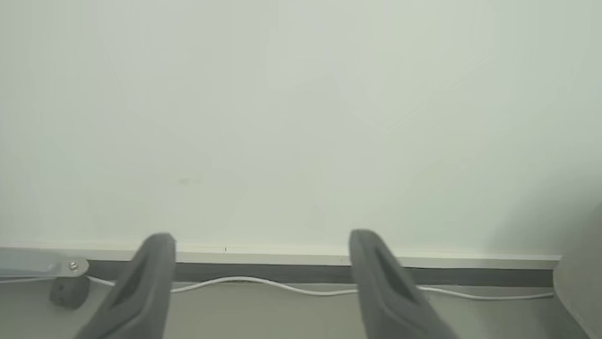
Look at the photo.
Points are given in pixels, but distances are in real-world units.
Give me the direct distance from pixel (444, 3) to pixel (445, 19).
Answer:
2.0 cm
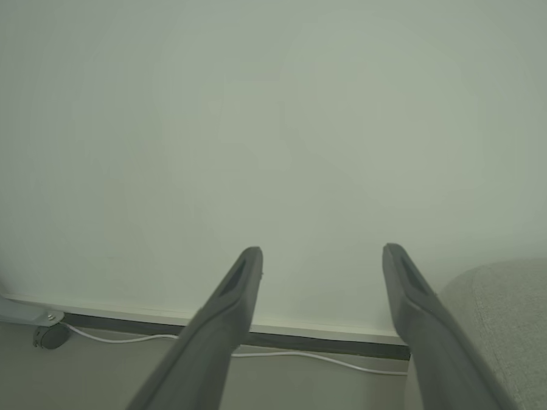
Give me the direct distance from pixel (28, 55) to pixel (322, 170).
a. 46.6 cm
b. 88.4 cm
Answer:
a
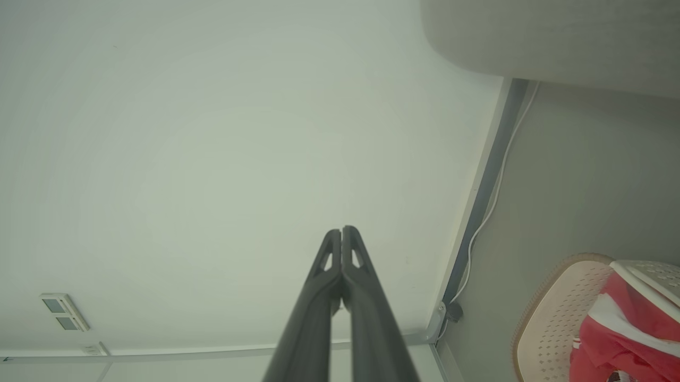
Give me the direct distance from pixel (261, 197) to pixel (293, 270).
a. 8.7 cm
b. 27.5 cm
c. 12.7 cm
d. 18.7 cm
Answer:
b
